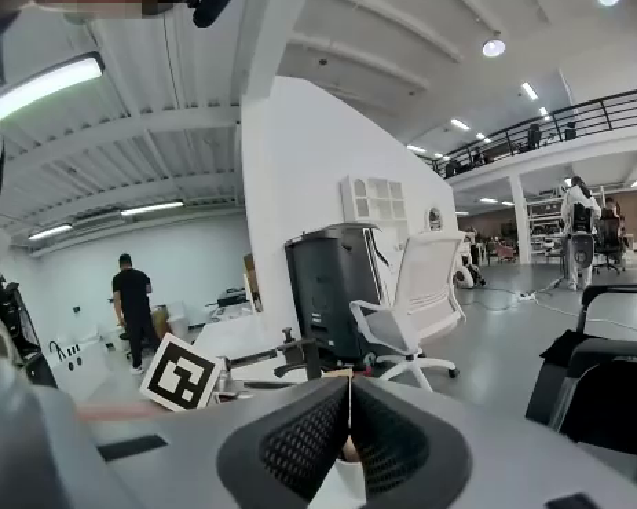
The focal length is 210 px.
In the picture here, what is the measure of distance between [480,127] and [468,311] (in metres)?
7.403

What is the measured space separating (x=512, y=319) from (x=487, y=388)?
3.769 ft

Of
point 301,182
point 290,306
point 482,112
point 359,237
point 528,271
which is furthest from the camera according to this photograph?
point 482,112

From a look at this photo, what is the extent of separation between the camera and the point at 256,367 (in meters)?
0.735

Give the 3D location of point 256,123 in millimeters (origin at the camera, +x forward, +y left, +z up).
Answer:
(1646, 544, 1108)

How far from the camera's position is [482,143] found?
506.1cm

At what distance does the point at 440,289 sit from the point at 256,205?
1.400m

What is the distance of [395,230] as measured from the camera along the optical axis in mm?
2907

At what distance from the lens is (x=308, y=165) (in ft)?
8.585

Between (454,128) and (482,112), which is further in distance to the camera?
(454,128)

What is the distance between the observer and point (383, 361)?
48.41 inches

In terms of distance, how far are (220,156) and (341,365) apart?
10.519 feet

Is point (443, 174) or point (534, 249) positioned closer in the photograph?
point (534, 249)

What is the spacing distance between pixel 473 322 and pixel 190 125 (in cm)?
345.4

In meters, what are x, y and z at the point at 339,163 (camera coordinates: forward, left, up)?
(2.810, -0.260, 1.274)

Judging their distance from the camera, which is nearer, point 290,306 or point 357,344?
point 357,344

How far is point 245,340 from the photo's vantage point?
3.599 feet

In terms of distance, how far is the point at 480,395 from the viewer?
0.735 meters

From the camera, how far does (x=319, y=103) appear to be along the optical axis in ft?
9.328

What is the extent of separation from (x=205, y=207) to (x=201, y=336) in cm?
390.6

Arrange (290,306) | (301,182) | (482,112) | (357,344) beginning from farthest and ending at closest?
(482,112)
(301,182)
(290,306)
(357,344)

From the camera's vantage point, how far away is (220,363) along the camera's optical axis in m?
0.181

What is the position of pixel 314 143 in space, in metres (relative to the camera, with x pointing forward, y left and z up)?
(2.683, 0.085, 1.480)
